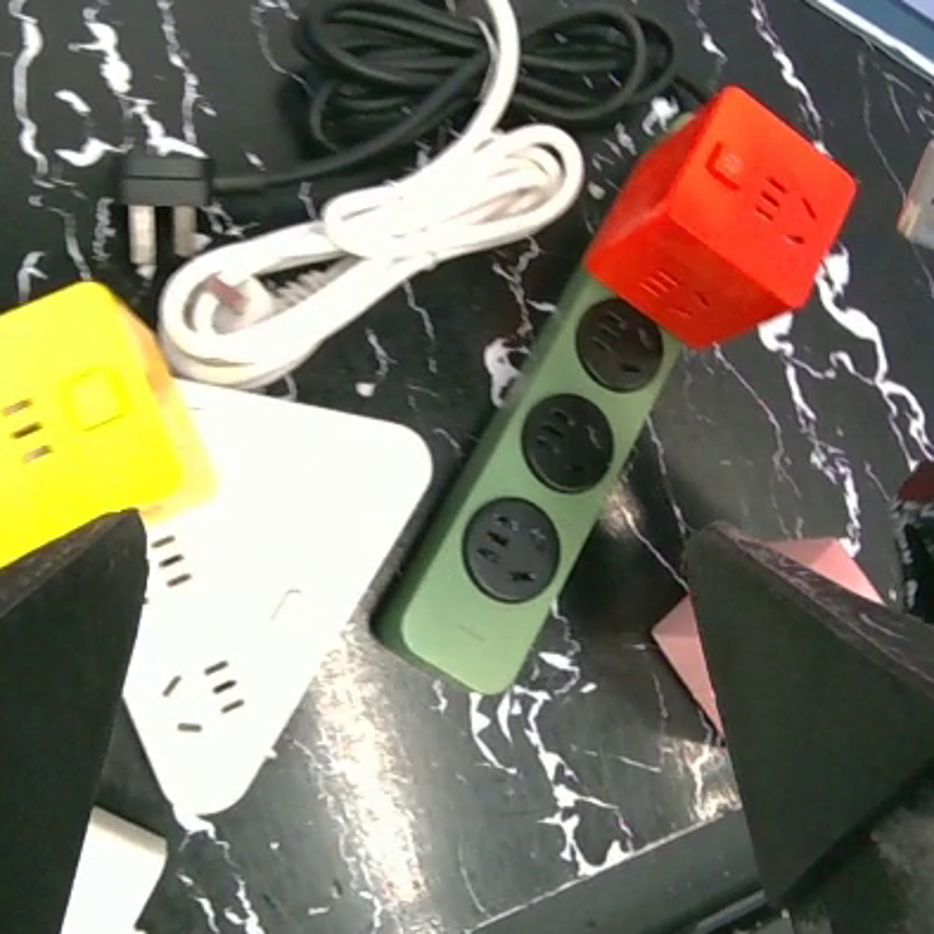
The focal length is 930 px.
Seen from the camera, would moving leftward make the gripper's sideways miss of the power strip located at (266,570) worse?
No.
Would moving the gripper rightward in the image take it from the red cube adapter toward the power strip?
No.
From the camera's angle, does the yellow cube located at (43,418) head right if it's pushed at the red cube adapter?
Yes.
